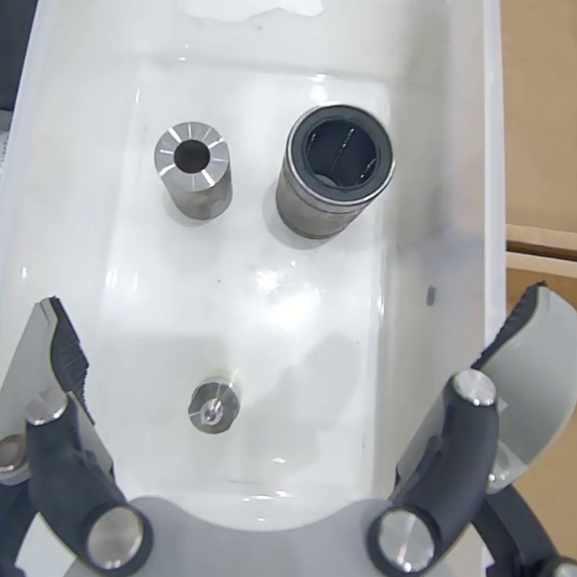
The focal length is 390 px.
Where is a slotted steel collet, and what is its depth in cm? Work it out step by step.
Location: (194, 176)
Endpoints: (159, 174), (230, 167)
Size in pixels = √((230 - 159)² + (174 - 167)²) = 71 px
Physical size ≈ 3.5 cm
Distance from the camera = focal length × physical size / size in pixels = 390 × 3.5 / 71 = 19.2 cm
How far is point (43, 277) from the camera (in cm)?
17.3
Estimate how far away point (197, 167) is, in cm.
20.3
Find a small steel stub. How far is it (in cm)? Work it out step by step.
Location: (216, 406)
Endpoints: (191, 396), (238, 412)
Size in pixels = √((238 - 191)² + (412 - 396)²) = 50 px
Physical size ≈ 2.4 cm
Distance from the camera = focal length × physical size / size in pixels = 390 × 2.4 / 50 = 18.7 cm
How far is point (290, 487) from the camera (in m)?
0.23
